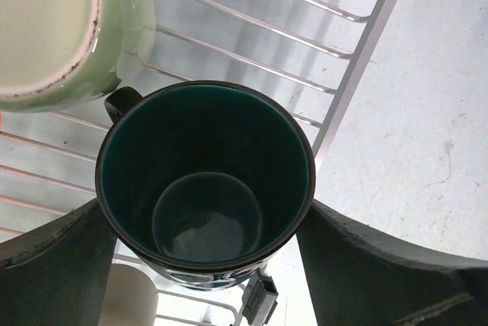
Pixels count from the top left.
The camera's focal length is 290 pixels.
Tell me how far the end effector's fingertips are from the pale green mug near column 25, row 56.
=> 9.7 centimetres
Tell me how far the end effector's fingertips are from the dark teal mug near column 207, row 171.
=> 3.0 centimetres
